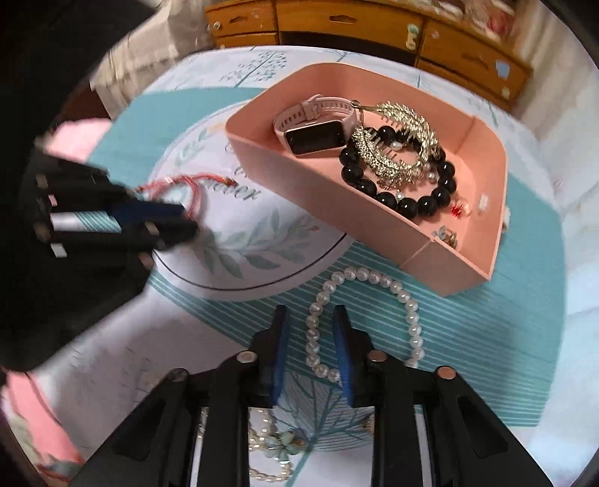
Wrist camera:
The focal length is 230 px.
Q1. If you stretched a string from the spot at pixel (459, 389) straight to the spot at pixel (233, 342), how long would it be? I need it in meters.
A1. ~0.121 meters

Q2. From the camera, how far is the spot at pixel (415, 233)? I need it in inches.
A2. ~3.8 inches

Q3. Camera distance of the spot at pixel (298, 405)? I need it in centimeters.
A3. ~11.5 centimeters

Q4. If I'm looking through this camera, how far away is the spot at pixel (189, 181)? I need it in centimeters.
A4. ~16.7 centimeters

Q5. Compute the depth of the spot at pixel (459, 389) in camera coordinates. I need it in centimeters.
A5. ~5.6 centimeters

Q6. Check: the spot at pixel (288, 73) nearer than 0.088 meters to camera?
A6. nope

